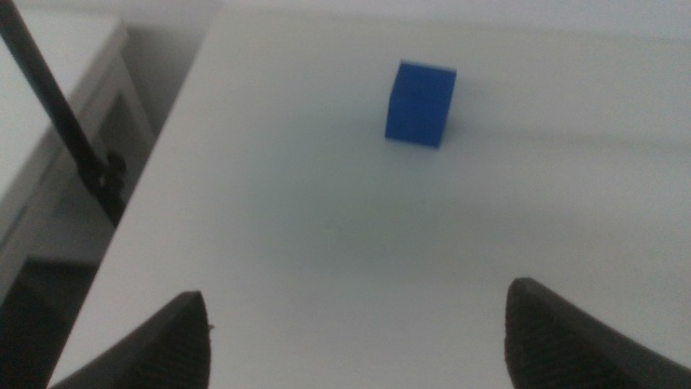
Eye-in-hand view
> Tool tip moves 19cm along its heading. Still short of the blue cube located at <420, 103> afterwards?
Yep
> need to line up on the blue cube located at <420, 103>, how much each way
Right by 5.4cm, then up by 0.4cm
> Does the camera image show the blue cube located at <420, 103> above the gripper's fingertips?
Yep
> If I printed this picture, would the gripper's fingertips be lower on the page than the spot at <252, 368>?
Nope
